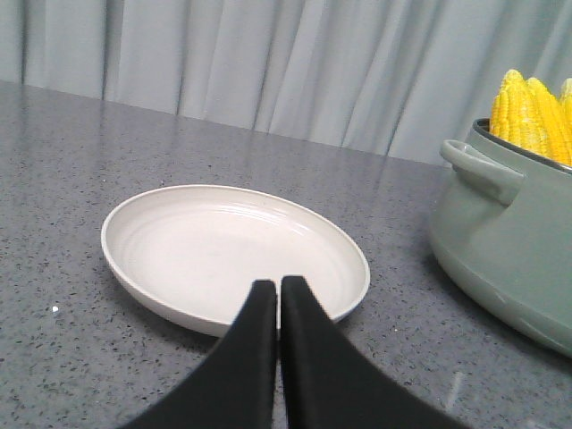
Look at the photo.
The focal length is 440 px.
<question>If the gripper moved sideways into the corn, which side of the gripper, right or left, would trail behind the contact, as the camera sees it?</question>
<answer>left</answer>
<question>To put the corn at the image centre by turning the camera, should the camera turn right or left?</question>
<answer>right</answer>
